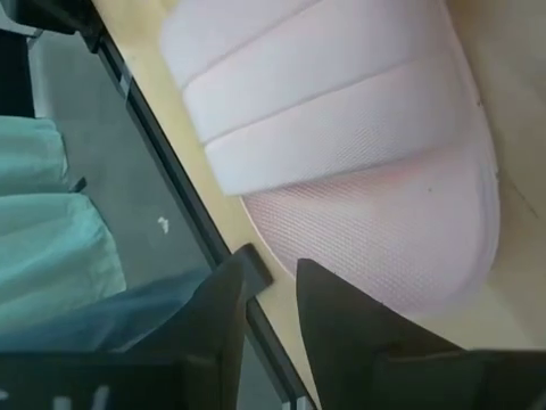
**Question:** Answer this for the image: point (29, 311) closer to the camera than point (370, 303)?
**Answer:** no

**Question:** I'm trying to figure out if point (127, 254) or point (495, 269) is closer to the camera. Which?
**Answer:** point (495, 269)

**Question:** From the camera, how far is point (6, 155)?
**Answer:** 172.9 cm

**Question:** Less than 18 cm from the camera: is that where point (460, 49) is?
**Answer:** yes

